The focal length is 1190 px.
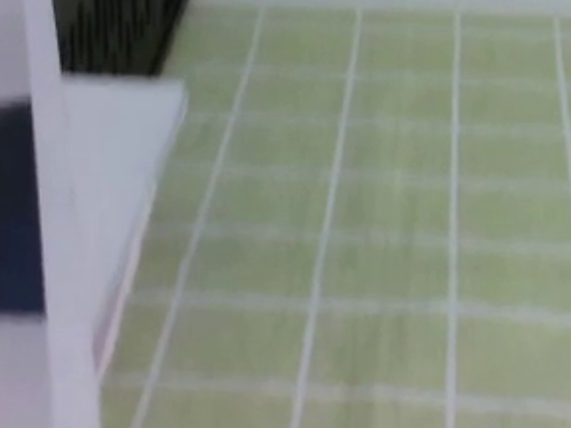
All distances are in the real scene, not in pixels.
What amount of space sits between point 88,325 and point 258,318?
0.16 meters

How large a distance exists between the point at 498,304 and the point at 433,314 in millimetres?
22

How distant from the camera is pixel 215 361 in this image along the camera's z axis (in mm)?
372

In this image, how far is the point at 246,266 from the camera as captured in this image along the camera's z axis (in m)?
0.41

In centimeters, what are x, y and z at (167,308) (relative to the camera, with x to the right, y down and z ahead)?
(-3.8, 3.0, 39.0)

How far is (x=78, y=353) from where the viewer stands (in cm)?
22.5

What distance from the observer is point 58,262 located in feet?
0.80

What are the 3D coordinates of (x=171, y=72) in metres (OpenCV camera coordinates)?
(-0.048, -0.060, 0.502)

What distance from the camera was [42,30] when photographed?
12.27 inches

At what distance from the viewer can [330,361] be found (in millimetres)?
371

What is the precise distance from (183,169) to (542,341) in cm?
15.0

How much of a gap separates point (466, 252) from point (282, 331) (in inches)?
2.87

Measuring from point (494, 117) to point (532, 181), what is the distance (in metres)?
0.04

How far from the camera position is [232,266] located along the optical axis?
1.332 ft

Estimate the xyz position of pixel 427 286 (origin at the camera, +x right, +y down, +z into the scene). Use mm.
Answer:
(47, 24, 396)

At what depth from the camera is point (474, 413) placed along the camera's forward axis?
354 mm

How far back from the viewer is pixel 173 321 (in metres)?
0.39
